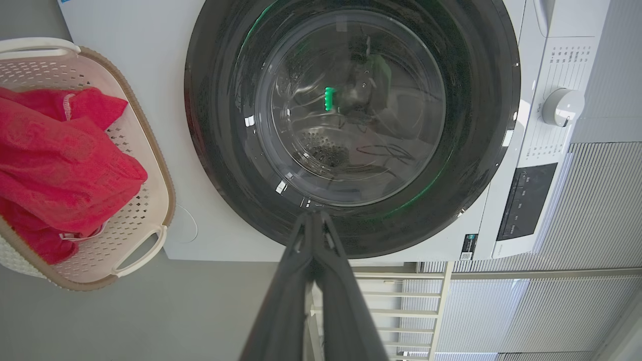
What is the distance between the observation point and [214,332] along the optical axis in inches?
28.79

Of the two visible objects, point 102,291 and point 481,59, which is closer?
point 481,59

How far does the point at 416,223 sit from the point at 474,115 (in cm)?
16.9

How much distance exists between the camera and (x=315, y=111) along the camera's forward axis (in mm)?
376

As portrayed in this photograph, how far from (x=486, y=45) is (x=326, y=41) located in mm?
196

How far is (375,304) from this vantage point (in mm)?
1289

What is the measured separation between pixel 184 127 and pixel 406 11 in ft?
1.19

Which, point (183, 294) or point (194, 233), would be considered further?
point (183, 294)

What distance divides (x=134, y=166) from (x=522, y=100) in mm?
524

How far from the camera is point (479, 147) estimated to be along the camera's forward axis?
315mm

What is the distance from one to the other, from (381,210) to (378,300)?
3.614 ft

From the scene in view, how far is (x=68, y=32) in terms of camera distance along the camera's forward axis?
0.36 m

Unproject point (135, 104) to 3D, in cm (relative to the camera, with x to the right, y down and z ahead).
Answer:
(-27.3, -10.3, 35.0)

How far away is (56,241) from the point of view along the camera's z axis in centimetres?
29.7

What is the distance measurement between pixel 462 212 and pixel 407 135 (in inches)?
5.41

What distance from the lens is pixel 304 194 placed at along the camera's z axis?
41.0 cm

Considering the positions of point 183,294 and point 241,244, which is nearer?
point 241,244

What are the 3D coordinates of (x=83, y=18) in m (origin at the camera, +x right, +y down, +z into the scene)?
(-0.352, -0.231, 0.336)

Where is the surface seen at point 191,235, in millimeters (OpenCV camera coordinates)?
(-266, 127, 496)

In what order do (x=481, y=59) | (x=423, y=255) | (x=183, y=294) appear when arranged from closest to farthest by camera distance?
(x=481, y=59)
(x=423, y=255)
(x=183, y=294)

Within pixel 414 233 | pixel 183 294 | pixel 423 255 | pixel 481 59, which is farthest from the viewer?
pixel 183 294

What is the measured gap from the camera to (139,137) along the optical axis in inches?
14.72

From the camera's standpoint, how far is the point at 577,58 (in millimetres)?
298
